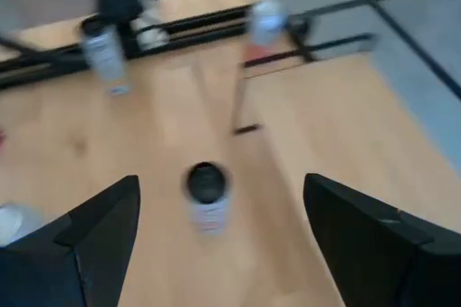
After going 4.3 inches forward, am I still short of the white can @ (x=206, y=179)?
yes
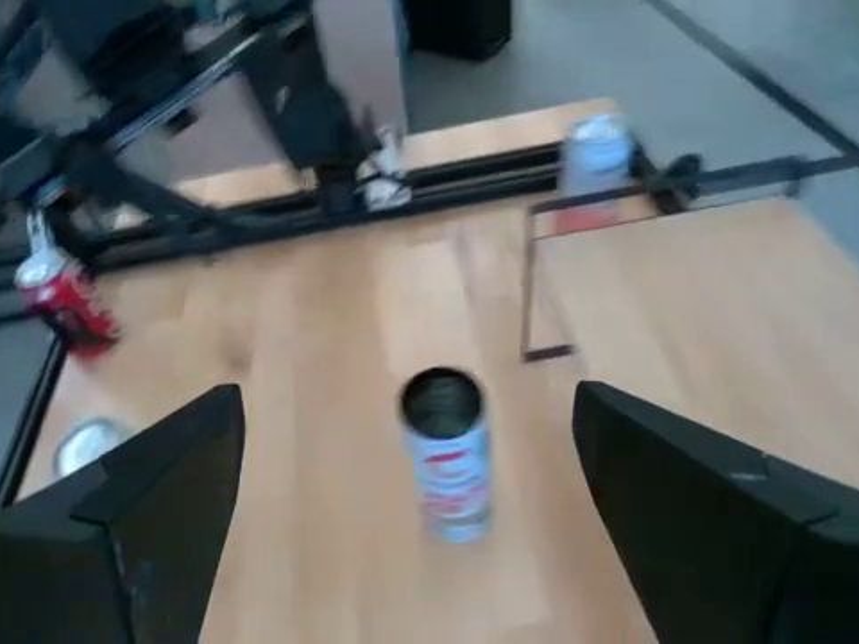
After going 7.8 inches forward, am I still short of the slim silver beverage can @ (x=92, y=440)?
yes
